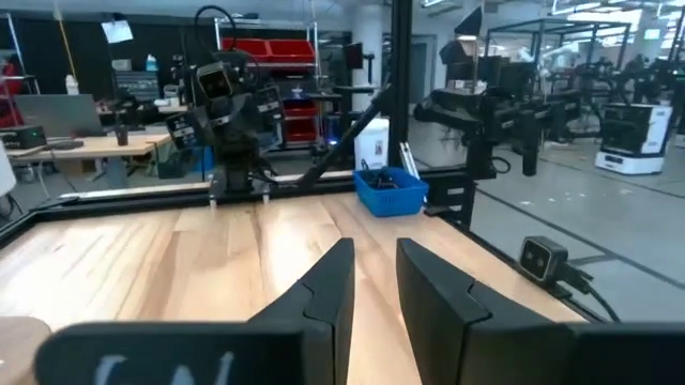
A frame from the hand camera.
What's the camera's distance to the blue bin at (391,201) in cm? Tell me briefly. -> That's 63 cm.
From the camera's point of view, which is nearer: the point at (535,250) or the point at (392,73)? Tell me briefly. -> The point at (535,250) is nearer.
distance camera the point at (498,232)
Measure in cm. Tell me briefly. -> 251 cm.
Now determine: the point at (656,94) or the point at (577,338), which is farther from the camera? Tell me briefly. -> The point at (656,94) is the more distant one.
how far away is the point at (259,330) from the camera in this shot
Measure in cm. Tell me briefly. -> It's 4 cm away.
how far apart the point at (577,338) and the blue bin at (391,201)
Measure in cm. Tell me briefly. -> Straight line: 60 cm.
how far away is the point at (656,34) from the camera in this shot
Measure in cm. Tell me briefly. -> Approximately 399 cm.
